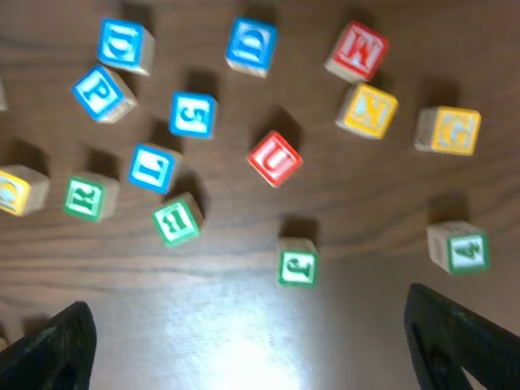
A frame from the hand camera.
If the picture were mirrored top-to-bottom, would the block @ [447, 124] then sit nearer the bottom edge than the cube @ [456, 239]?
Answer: yes
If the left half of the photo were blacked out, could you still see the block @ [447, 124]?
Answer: yes
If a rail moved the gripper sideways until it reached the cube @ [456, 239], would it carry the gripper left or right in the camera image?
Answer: right
